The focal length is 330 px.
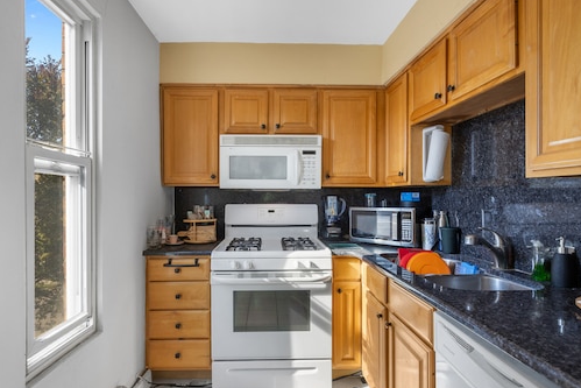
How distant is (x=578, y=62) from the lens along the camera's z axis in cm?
103

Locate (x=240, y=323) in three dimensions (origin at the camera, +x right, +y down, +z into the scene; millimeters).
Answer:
(-330, 845, 2125)

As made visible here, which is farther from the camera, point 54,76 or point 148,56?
point 148,56

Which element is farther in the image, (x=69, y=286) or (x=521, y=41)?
(x=69, y=286)

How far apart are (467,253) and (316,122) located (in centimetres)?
139

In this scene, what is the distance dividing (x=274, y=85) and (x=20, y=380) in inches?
89.1

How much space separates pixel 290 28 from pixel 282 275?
1726mm

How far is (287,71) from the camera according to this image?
8.54 ft

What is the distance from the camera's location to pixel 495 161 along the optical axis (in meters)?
1.84

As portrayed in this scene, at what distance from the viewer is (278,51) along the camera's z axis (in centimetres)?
260

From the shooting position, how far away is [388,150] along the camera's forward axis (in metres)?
2.58

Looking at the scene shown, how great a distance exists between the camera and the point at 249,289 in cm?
212

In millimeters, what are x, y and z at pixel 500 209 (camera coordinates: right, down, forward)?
(1105, 83, 1801)

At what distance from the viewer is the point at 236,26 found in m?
2.34

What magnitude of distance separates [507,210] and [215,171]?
1.89 meters

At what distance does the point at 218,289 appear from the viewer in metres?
2.12

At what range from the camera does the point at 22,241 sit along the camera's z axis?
113 centimetres

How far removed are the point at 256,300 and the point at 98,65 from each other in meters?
1.63

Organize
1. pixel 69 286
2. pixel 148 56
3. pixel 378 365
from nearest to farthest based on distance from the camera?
1. pixel 69 286
2. pixel 378 365
3. pixel 148 56

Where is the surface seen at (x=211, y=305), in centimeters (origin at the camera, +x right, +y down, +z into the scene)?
(-53, 74, 215)

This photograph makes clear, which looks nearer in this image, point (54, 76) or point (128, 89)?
point (54, 76)

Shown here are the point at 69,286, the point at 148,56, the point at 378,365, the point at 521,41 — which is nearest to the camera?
the point at 521,41

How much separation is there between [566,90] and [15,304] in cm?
192
